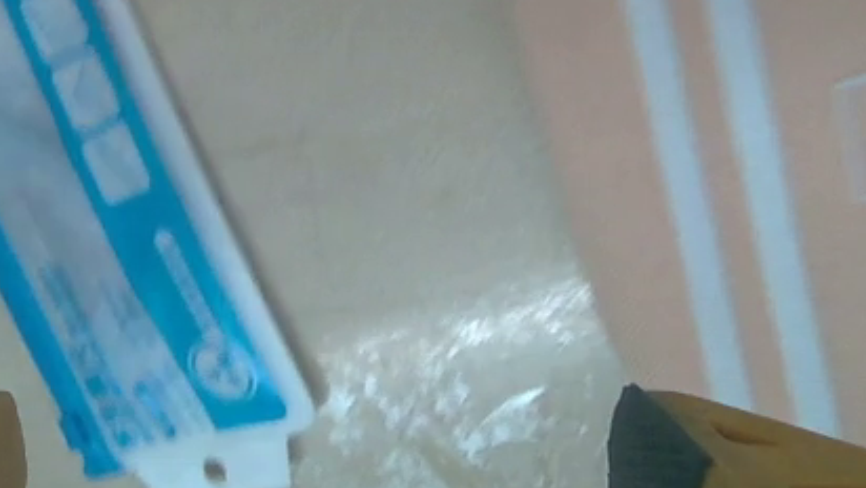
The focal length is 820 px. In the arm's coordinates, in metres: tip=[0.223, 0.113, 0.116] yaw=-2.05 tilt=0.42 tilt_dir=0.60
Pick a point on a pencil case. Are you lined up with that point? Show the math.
Pencil case: pixel (761, 53)
Where the gripper would land: (499, 181)
Gap right in the image ≈ 0.049 m
Gap up in the image ≈ 0.034 m
Image right, in the arm's axes = (cos(yaw), sin(yaw)) = (cos(-2.05), sin(-2.05)) = (-0.461, -0.887)
Image up, in the arm's axes = (-sin(yaw), cos(yaw)) = (0.887, -0.461)
Move = gap right × image right + gap up × image up = 0.049 × (-0.461, -0.887) + 0.034 × (0.887, -0.461) = (0.008, -0.059) m
Target = tip + move = (0.223, 0.113) + (0.008, -0.059) = (0.231, 0.054) m
Distance to move = √(0.008² + (-0.059)²) = 0.060 m
Lined up (within 0.02 m)? 0.060 ≥ 0.02, so no
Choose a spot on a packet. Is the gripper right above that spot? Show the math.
Packet: pixel (99, 221)
Where the gripper would land: (499, 181)
Gap right in the image ≈ -0.106 m
Gap up in the image ≈ -0.021 m
Image right, in the arm's axes = (cos(yaw), sin(yaw)) = (cos(-2.05), sin(-2.05)) = (-0.461, -0.887)
Image up, in the arm's axes = (-sin(yaw), cos(yaw)) = (0.887, -0.461)
Move = gap right × image right + gap up × image up = -0.106 × (-0.461, -0.887) + (-0.021) × (0.887, -0.461) = (0.030, 0.104) m
Target = tip + move = (0.223, 0.113) + (0.030, 0.104) = (0.253, 0.217) m
Distance to move = √(0.030² + 0.104²) = 0.108 m
Lined up (within 0.02 m)? 0.108 ≥ 0.02, so no
